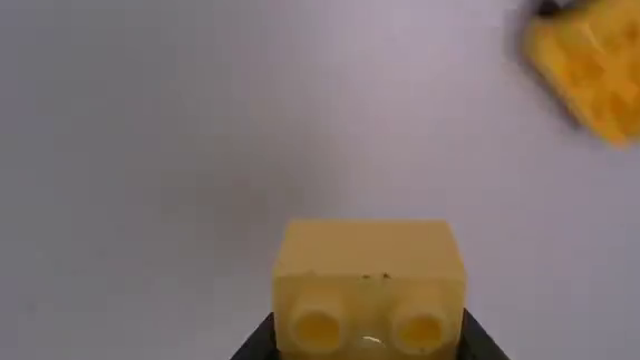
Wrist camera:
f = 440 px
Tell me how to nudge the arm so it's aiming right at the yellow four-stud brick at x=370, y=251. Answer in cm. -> right 0.0, up 2.3
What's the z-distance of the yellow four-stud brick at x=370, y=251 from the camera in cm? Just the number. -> 8.3
